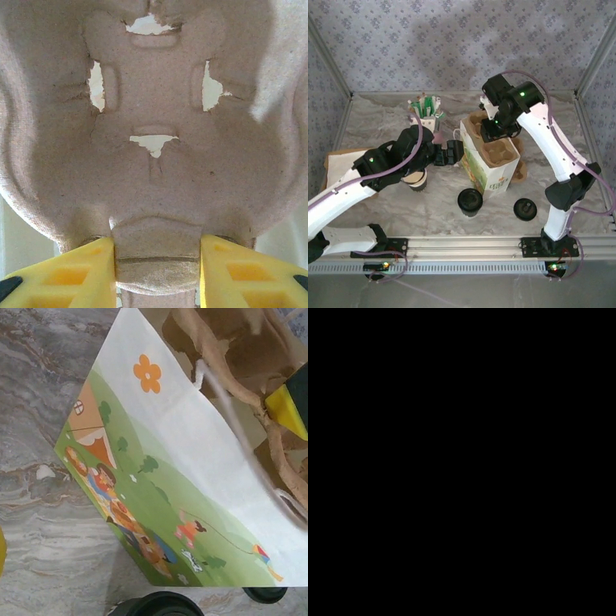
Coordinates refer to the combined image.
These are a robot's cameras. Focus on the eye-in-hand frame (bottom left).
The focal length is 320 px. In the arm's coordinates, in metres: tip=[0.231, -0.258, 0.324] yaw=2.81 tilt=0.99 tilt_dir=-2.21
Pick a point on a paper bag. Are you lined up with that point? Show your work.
Paper bag: pixel (162, 462)
Where the gripper would land if lowered vertically: (41, 572)
Error right in the picture ≈ 0.054 m
Error up in the picture ≈ 0.070 m
Picture right, in the arm's axes = (cos(yaw), sin(yaw)) = (cos(2.81), sin(2.81)) = (-0.946, 0.326)
Picture up, in the arm's axes = (-sin(yaw), cos(yaw)) = (-0.326, -0.946)
Move = error right · picture right + error up · picture up = 0.054 · (-0.946, 0.326) + 0.070 · (-0.326, -0.946) = (-0.074, -0.049) m
Target = tip + move = (0.231, -0.258) + (-0.074, -0.049) = (0.157, -0.307) m
Distance to move = √((-0.074)² + (-0.049)²) = 0.089 m
Lined up (within 0.02 m)? 0.089 ≥ 0.02, so no
